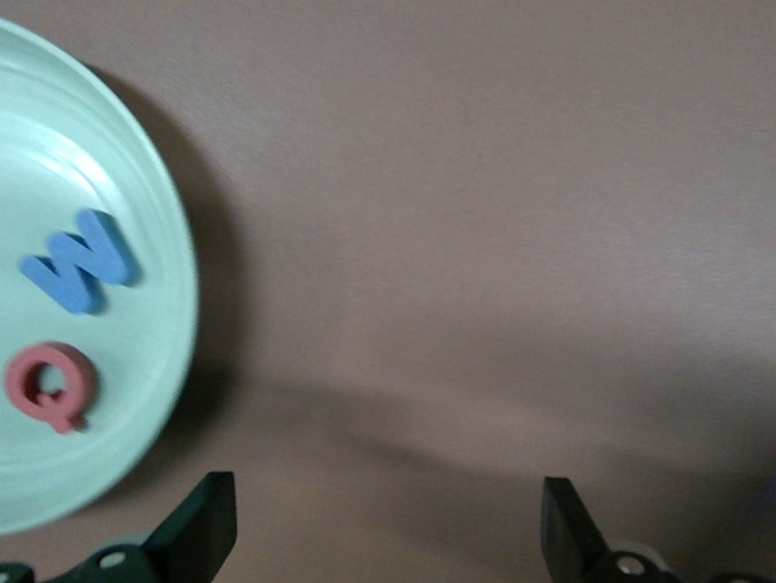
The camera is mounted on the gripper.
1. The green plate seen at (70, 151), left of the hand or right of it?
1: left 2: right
1
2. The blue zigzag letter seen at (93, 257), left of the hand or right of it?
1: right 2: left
2
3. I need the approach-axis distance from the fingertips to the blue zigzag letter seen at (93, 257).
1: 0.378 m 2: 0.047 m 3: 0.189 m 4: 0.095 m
2
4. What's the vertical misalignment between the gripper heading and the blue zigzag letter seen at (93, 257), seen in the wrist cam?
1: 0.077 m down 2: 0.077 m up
2
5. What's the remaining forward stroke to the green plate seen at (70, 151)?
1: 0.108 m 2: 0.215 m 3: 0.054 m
3
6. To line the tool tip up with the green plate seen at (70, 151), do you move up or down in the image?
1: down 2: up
2
